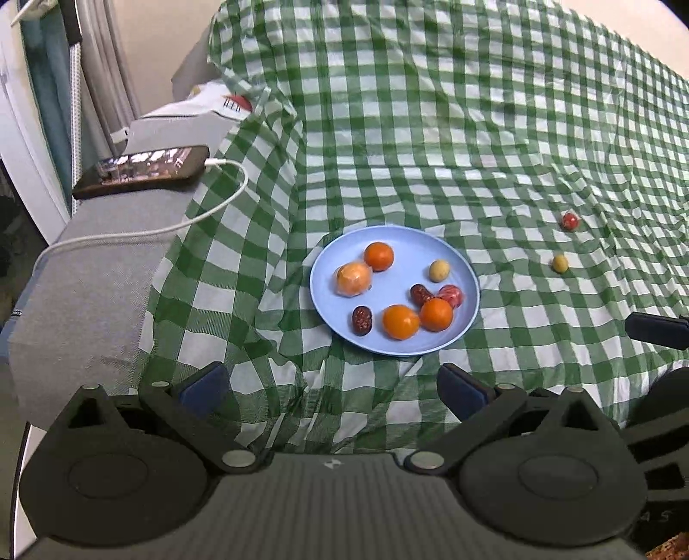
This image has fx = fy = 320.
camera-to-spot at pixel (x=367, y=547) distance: 4 cm
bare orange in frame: 1
